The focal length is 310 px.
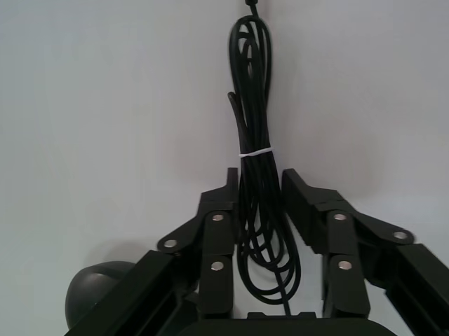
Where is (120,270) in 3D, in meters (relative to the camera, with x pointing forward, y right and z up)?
(0.198, -0.066, -0.066)

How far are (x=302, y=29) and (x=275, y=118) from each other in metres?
0.048

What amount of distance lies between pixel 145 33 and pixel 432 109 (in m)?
0.163

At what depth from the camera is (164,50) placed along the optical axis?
0.182 m

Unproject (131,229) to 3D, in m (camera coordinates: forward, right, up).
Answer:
(0.206, -0.062, -0.041)

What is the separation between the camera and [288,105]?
166 millimetres

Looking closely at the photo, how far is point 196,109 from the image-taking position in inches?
7.13

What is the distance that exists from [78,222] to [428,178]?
22.1 centimetres

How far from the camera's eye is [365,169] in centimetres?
15.9

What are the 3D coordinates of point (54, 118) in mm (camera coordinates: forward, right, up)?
(211, -114, 34)

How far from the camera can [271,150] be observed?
6.23 inches

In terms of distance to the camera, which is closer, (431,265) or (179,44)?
(431,265)

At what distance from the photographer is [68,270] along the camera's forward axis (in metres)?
0.228

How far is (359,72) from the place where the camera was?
153 mm

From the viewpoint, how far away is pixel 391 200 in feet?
0.515

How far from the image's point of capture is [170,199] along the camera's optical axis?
195mm

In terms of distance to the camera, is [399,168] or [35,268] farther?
[35,268]

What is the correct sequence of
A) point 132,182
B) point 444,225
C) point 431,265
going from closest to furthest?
point 431,265 → point 444,225 → point 132,182

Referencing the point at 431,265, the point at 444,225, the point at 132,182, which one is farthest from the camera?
the point at 132,182

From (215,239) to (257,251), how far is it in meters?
0.076

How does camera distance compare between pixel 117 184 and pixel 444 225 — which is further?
pixel 117 184
